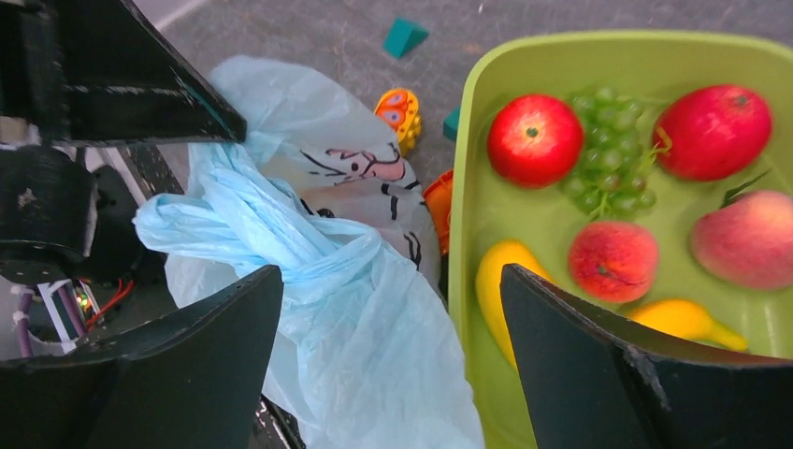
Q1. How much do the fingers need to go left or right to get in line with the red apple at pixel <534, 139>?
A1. right 10.8 centimeters

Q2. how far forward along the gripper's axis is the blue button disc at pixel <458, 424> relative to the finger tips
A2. not in frame

